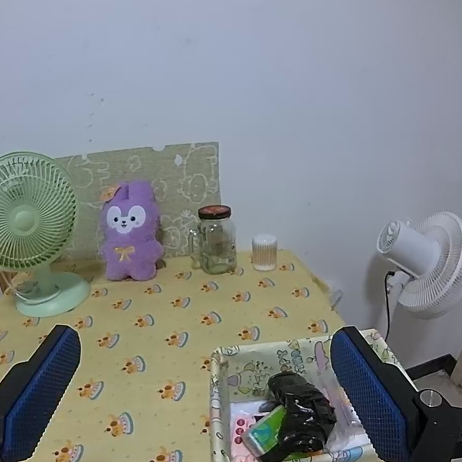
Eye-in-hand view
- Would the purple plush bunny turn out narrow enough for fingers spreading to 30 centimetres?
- Yes.
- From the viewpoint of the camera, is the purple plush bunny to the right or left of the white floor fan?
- Left.
